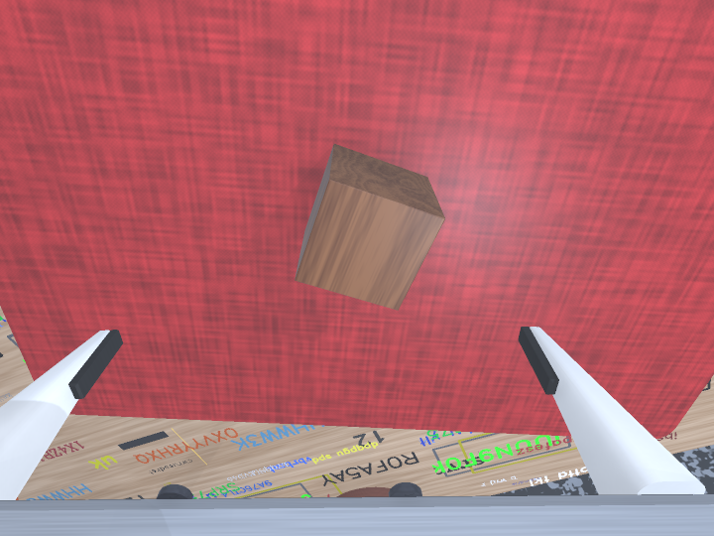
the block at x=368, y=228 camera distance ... 18.2 cm
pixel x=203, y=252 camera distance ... 24.7 cm
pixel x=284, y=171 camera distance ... 22.2 cm
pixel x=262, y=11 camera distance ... 18.4 cm
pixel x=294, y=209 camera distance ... 23.3 cm
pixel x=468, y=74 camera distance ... 19.8 cm
